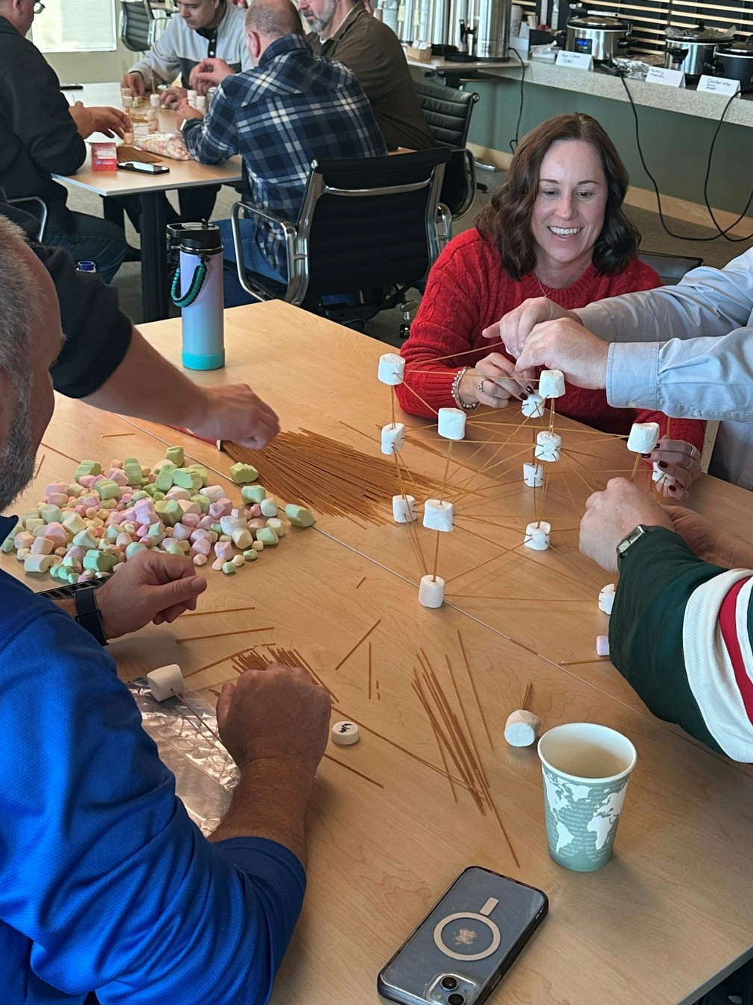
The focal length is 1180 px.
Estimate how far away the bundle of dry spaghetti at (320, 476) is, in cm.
203.1
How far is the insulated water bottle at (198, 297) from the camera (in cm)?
241.6
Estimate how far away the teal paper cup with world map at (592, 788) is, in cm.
117.5
